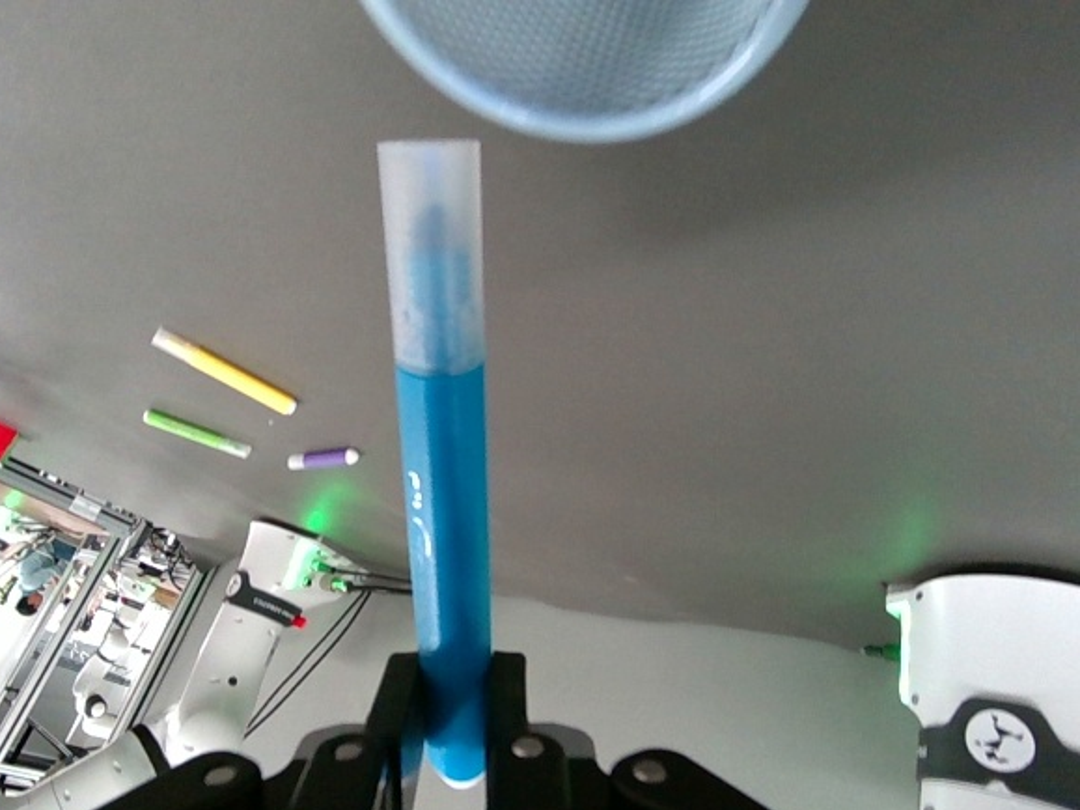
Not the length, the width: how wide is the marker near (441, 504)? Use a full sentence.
The span of the marker near (441, 504) from edge to edge is 0.016 m.
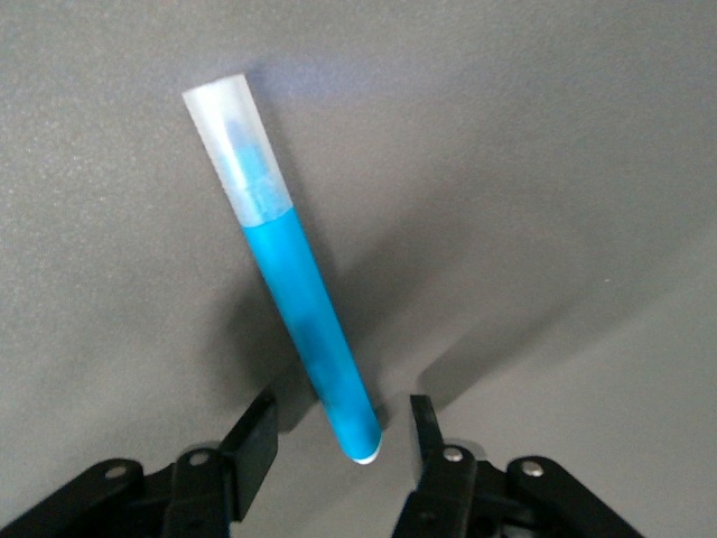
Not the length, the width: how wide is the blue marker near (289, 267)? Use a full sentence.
The span of the blue marker near (289, 267) from edge to edge is 0.015 m.
